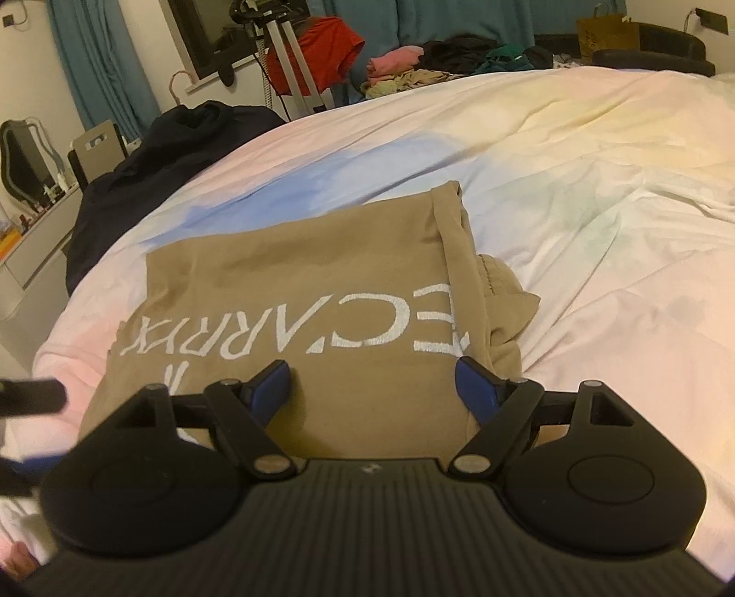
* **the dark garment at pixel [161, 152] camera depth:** 0.439 m
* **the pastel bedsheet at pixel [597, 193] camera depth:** 0.240 m
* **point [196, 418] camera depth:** 0.079 m
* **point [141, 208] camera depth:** 0.443 m
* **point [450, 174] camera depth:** 0.295 m
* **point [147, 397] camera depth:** 0.072 m
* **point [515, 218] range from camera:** 0.241 m
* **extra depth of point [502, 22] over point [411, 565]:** 1.091 m
